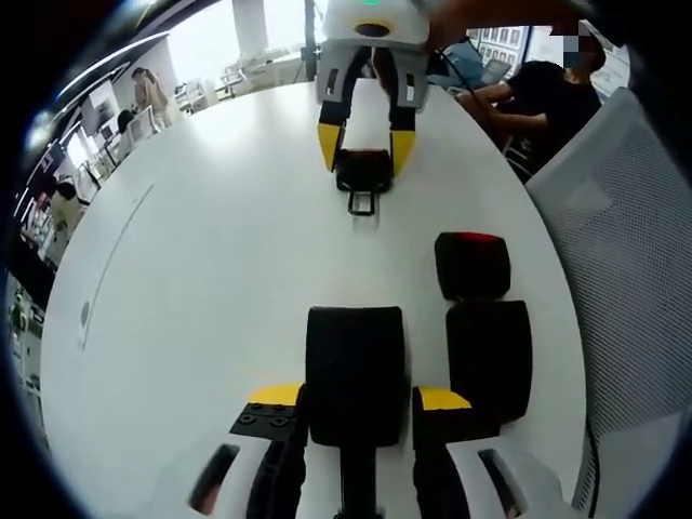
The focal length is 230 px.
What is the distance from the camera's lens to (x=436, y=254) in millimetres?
152

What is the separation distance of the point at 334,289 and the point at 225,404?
108mm

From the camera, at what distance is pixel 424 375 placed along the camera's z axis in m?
0.123

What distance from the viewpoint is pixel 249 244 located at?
16.9 centimetres

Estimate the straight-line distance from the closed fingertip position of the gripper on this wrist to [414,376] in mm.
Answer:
32

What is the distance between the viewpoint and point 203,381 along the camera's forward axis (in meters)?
0.117

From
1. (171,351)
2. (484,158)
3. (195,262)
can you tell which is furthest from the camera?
(484,158)

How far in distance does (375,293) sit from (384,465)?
11.0 centimetres

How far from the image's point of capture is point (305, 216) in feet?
0.593

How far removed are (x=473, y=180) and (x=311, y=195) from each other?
16.8cm

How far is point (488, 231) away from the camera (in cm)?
17.4

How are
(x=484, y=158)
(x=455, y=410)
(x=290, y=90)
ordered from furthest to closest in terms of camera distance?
(x=290, y=90), (x=484, y=158), (x=455, y=410)

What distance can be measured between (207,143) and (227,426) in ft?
1.316

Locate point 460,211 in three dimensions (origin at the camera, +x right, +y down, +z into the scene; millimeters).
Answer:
(93, -57, 184)

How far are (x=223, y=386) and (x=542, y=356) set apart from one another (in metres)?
0.227

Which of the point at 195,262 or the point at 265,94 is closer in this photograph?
the point at 195,262

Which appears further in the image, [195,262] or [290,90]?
[290,90]

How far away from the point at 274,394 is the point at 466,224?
0.186 m

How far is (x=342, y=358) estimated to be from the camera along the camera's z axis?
97 millimetres

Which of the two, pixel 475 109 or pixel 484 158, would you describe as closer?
pixel 484 158

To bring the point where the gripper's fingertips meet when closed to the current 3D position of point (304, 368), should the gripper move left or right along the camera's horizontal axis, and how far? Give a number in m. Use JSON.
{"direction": "left", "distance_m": 0.035}

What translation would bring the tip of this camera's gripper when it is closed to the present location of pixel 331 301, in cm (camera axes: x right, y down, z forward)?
(-2.0, -4.2, 3.1)

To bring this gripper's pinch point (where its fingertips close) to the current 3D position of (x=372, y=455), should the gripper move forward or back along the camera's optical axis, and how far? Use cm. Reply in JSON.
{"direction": "back", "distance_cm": 3.4}

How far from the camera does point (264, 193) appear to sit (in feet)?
0.650

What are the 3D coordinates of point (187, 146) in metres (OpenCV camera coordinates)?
(-0.315, -0.240, 0.287)

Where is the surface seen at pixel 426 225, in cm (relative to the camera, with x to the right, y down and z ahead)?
(5.7, -4.0, 17.6)

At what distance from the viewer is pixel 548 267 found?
6.20 inches
